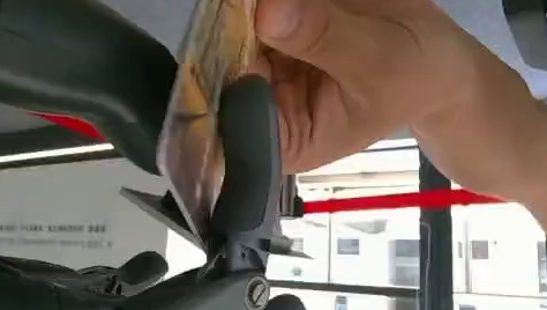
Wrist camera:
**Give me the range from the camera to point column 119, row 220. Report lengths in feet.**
10.5 ft

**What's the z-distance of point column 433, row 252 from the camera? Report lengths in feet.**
10.3 ft

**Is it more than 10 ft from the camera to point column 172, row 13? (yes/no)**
No

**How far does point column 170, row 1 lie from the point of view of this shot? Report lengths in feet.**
6.8 ft

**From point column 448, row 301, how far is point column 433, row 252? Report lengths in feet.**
1.0 ft

